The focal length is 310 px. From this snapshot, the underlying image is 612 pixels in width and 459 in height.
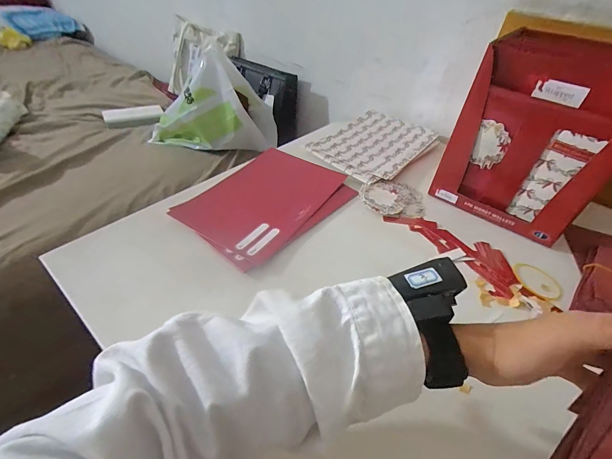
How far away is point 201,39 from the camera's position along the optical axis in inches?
42.52

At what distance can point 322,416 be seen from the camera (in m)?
0.184

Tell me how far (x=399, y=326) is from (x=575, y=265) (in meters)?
0.412

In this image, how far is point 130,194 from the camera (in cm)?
67.7

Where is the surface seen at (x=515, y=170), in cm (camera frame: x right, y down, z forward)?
(31.0, -8.7, 46.3)

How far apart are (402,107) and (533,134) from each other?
37.4cm

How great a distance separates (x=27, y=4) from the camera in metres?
1.483

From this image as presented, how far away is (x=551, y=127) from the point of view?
408 mm

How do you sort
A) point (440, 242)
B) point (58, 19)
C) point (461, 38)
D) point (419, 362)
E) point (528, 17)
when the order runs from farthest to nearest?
point (58, 19)
point (461, 38)
point (528, 17)
point (440, 242)
point (419, 362)

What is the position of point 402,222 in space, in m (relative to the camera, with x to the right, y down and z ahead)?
(0.156, -0.012, 0.500)

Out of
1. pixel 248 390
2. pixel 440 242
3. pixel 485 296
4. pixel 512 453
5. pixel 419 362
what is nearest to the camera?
pixel 248 390

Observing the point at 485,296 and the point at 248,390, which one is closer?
the point at 248,390

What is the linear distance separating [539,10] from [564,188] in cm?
33.9

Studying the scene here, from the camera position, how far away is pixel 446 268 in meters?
0.241

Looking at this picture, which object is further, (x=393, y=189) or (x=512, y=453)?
(x=393, y=189)

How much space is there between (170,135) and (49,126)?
1.145 feet

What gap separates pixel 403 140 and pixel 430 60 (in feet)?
0.590

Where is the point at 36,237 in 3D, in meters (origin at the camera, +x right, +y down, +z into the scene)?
(-0.501, 0.016, 0.579)

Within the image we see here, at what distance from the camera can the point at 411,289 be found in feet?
0.757

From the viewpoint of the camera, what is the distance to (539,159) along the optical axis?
435mm

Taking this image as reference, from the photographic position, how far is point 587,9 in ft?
1.660

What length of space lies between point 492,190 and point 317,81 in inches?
24.06
